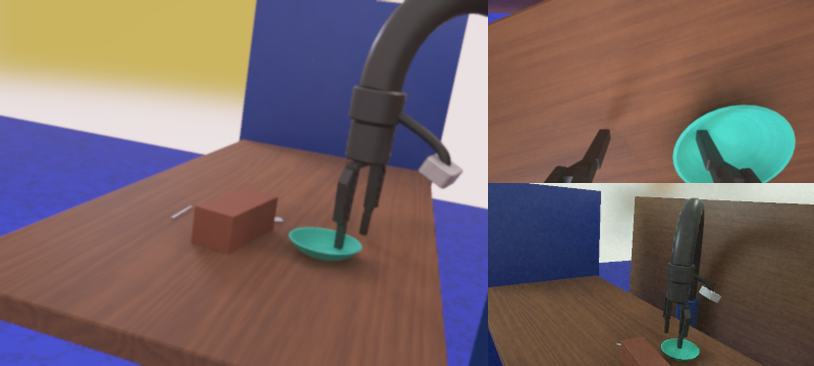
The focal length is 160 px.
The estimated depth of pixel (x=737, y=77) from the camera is 133 mm.
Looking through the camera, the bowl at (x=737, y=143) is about 156 mm away.
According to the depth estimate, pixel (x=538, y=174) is 187 mm from the camera.
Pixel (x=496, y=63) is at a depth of 133 mm.
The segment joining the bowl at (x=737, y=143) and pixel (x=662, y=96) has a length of 87 mm.
